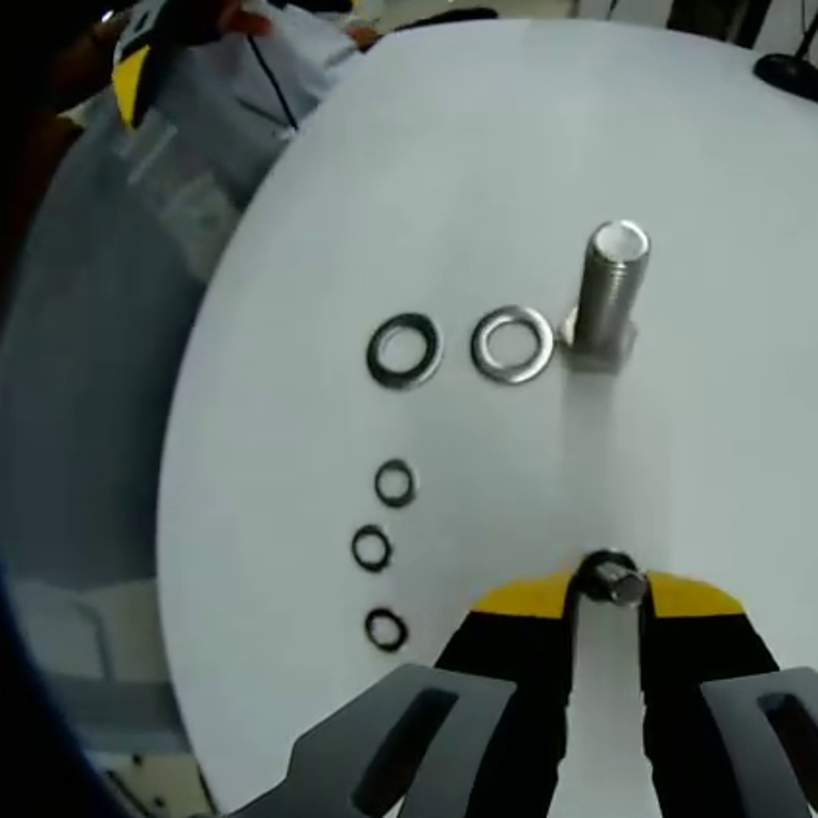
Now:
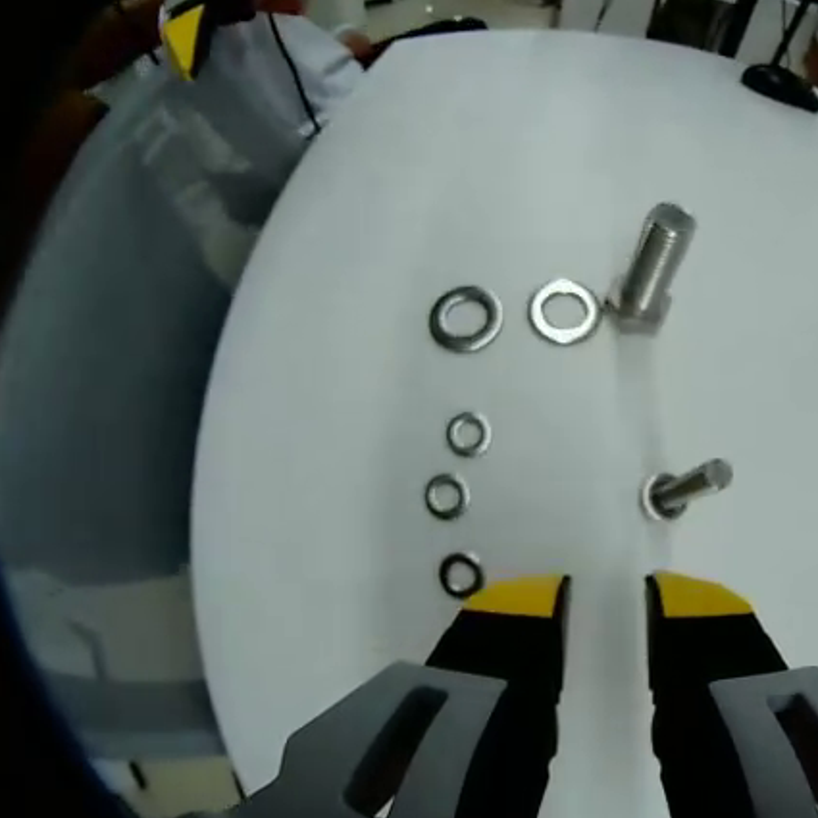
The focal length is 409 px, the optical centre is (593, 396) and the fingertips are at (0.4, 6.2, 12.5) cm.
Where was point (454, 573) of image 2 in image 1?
[377, 624]
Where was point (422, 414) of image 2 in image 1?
[354, 457]
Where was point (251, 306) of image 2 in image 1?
[209, 332]
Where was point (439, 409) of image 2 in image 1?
[370, 452]
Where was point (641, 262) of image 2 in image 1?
[589, 297]
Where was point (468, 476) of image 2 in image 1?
[396, 528]
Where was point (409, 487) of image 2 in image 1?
[339, 533]
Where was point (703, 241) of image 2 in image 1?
[682, 255]
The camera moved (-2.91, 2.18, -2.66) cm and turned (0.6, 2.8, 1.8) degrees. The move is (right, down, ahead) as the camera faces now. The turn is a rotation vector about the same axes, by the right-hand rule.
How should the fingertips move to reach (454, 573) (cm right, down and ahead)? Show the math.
Same point in image 1: (377, 624)
Lens distortion: too large to triangulate
Depth ≈ 14.4 cm
Right of the camera ≈ -5.5 cm
Down from the camera ≈ 7.0 cm
Offset = (right, down, depth) - fingertips = (-5.5, 7.0, 14.4) - (0.4, 6.2, 12.5) = (-5.9, 0.8, 1.9) cm
Would closing now pinch that exact spot? no
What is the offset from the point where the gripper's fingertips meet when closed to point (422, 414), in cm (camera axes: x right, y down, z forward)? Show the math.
Same point in image 1: (354, 457)
Lens distortion: too large to triangulate
Depth ≈ 16.6 cm
Right of the camera ≈ -7.4 cm
Down from the camera ≈ 0.8 cm
Offset = (right, down, depth) - fingertips = (-7.4, 0.8, 16.6) - (0.4, 6.2, 12.5) = (-7.8, -5.4, 4.1) cm
Would closing now pinch that exact spot? no
